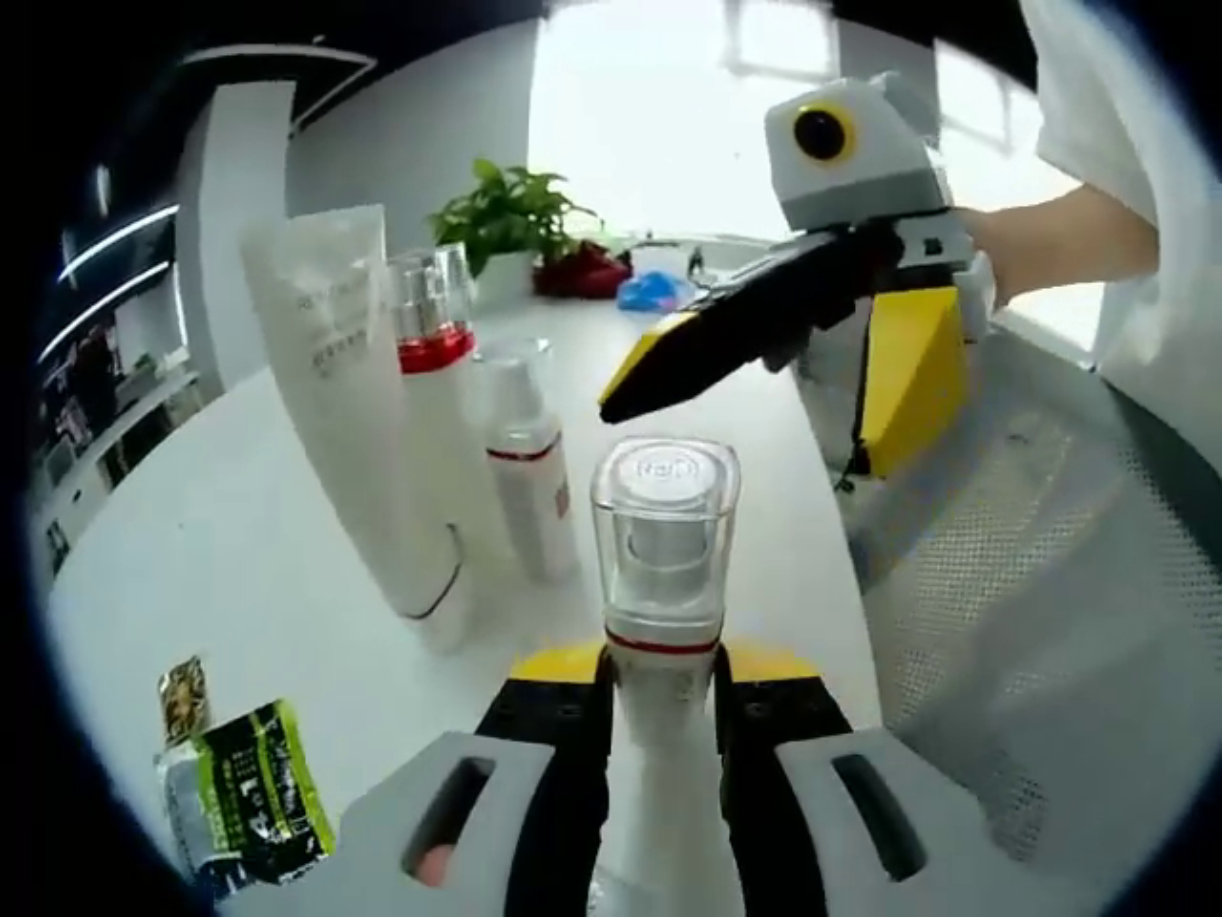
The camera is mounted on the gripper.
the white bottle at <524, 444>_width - 0.031 metres.
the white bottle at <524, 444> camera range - 0.154 metres.
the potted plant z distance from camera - 0.705 metres.
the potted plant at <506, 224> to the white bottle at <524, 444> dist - 0.793 metres.
